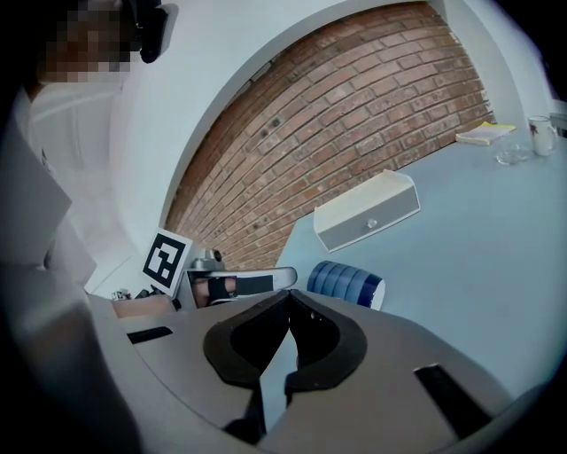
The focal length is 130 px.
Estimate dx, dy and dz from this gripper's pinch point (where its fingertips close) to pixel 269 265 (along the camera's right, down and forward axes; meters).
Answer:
(-0.144, 0.248, 0.871)

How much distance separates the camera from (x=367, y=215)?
0.855 feet

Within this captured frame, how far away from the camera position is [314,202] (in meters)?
0.631

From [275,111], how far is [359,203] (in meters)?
0.520

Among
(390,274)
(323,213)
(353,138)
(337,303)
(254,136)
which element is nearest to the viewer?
(337,303)

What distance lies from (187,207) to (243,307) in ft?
3.960

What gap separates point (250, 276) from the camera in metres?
0.138

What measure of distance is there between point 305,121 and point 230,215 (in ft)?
2.225

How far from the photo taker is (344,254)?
292mm

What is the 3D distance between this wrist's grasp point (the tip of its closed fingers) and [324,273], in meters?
0.092

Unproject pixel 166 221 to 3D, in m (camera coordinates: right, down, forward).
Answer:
(-1.364, -0.049, 1.178)

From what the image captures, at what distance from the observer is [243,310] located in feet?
0.214

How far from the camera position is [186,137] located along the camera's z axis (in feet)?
1.601

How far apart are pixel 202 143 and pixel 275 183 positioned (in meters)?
0.510

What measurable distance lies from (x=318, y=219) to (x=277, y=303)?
0.274m

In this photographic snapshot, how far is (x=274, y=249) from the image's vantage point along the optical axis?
0.871m

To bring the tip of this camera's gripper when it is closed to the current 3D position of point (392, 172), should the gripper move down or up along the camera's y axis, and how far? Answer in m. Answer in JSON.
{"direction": "up", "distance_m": 0.188}

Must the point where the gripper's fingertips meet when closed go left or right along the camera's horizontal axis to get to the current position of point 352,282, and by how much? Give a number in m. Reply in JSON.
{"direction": "right", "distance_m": 0.083}

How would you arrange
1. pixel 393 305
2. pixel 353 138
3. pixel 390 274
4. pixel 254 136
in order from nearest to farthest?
1. pixel 393 305
2. pixel 390 274
3. pixel 353 138
4. pixel 254 136

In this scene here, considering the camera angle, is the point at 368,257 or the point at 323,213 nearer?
the point at 368,257

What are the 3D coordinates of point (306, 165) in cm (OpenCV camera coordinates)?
(7.1, -26.4, 55.4)

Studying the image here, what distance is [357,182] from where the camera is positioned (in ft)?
1.722

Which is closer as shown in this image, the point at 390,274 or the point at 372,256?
the point at 390,274

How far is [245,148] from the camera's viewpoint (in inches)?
22.95

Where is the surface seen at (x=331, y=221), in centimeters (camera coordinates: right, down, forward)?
(9.6, -1.0, 29.9)

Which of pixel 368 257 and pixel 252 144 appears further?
pixel 252 144

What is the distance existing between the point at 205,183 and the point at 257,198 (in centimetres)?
38.6
